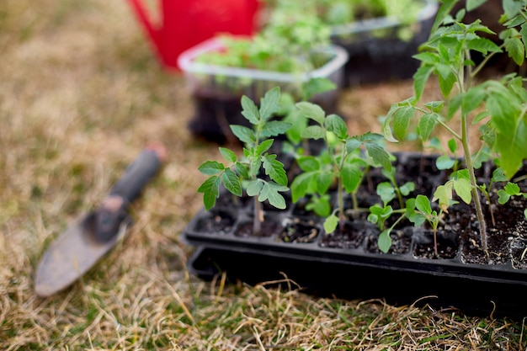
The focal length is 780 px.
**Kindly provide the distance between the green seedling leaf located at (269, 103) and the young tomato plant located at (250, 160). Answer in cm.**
5.6

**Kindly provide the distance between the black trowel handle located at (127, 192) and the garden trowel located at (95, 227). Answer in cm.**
6.3

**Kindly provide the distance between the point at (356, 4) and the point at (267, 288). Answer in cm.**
55.6

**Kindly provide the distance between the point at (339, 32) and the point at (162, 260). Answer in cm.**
44.0

